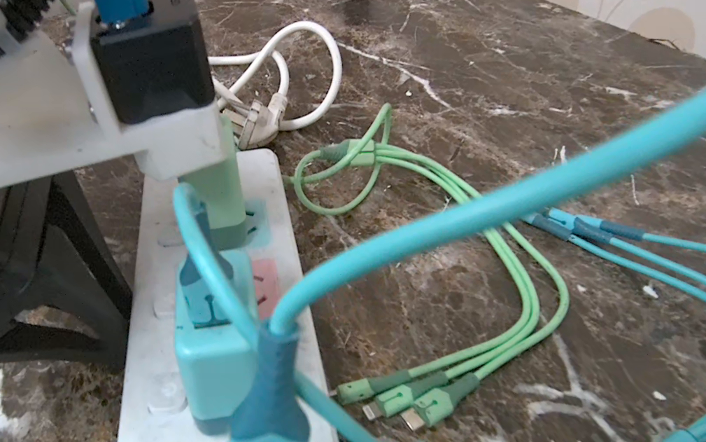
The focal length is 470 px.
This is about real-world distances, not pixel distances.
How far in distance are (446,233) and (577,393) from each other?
0.19m

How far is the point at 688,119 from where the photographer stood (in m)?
0.06

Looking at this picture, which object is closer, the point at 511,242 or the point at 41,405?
the point at 41,405

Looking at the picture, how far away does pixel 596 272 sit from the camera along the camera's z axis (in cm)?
26.7

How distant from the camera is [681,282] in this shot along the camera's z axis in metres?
0.26

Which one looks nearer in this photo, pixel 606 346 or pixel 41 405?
pixel 41 405

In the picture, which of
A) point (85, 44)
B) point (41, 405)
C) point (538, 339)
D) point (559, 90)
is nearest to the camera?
point (85, 44)

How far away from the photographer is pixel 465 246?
273mm

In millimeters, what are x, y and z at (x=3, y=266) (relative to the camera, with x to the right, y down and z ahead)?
(-105, 12, 123)

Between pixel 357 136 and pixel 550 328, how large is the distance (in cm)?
17.5

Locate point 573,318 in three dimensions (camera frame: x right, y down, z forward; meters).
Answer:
(0.100, 0.044, 0.245)

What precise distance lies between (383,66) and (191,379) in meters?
0.34

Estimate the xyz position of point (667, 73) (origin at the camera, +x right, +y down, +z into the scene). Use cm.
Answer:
(23.3, -10.3, 42.3)

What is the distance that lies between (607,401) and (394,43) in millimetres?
330

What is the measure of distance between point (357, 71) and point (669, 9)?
287 millimetres

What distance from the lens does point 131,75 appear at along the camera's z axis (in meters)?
0.13

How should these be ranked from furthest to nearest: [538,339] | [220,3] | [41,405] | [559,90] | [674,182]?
[220,3] → [559,90] → [674,182] → [538,339] → [41,405]

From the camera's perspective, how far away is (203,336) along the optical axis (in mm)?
131

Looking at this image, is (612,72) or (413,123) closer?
(413,123)

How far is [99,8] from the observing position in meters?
0.12

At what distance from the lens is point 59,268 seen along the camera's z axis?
14.5 cm

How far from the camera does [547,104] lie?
38.4 centimetres

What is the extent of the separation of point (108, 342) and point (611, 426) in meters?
0.21
